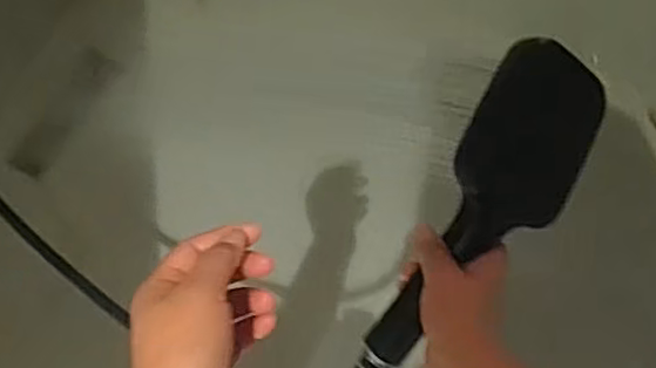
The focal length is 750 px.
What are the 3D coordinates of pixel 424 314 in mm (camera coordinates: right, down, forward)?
(63, 86, 491)

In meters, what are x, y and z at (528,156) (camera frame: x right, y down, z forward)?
(0.145, -0.020, 0.532)

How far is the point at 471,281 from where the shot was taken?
0.502 m

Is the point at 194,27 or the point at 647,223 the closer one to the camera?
the point at 647,223

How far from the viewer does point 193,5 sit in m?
1.776

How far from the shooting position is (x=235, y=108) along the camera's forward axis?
195.1cm

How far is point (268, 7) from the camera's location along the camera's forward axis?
6.191 ft

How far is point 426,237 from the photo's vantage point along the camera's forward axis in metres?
0.540

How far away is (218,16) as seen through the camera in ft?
6.083

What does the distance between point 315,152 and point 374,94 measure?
22.9cm

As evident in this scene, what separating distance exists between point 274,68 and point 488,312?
1.528 meters

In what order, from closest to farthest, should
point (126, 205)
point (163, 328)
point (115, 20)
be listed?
point (163, 328), point (126, 205), point (115, 20)

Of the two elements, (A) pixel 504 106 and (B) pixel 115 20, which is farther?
(B) pixel 115 20

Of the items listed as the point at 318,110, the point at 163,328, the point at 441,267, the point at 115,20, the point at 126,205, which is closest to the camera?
the point at 163,328

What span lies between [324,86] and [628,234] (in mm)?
867

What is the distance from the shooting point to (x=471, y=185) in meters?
0.524

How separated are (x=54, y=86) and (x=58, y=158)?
169mm

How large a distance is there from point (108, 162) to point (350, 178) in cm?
49.2

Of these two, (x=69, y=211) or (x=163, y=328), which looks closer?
(x=163, y=328)

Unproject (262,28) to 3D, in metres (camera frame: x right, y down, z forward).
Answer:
(-0.168, -0.398, 1.905)

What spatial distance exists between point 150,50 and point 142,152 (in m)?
0.407

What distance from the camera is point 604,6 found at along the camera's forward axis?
1711 millimetres

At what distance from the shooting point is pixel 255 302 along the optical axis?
44.1 cm
